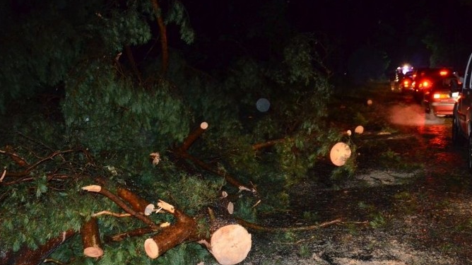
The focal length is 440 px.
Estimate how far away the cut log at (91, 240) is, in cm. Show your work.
Edges: (90, 217), (99, 257)
Actual size ~ 39.9 cm
Apparent size = sqrt((99 - 90)**2 + (257 - 217)**2) = 41 px
Depth = focal length * actual size / apparent size = 440 * 39.9 / 41 = 428.2 cm
